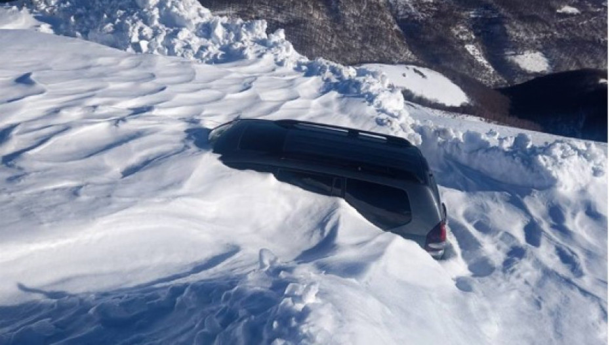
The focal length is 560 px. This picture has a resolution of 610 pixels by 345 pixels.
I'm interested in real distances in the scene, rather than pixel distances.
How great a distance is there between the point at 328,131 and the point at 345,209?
1220 mm

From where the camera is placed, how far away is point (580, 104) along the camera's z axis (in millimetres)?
17219

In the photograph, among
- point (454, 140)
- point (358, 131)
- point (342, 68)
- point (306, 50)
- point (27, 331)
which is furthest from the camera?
point (306, 50)

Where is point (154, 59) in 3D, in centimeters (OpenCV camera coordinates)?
(-265, -198, 991)

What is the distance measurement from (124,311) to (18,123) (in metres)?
3.92

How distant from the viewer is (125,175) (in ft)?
18.5

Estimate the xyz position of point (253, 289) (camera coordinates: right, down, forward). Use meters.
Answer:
(-0.35, 0.79, 3.79)

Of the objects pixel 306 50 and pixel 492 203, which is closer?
pixel 492 203

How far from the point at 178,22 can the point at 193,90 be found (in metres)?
3.09

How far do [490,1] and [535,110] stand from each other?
11061mm

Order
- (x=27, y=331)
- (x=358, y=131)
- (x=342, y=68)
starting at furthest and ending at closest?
1. (x=342, y=68)
2. (x=358, y=131)
3. (x=27, y=331)

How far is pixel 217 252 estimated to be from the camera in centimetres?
479

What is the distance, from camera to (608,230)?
695cm

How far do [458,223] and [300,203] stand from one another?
2.55 m

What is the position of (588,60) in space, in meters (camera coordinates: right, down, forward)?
(11.95, -4.71, 23.80)

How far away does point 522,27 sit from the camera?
25.6 metres

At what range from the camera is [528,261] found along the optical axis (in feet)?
21.0

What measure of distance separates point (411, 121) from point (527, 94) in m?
11.8

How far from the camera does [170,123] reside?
23.8ft

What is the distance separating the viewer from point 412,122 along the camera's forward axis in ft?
29.8

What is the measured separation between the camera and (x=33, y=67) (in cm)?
875

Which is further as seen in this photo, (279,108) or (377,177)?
(279,108)

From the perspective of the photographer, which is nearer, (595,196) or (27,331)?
(27,331)
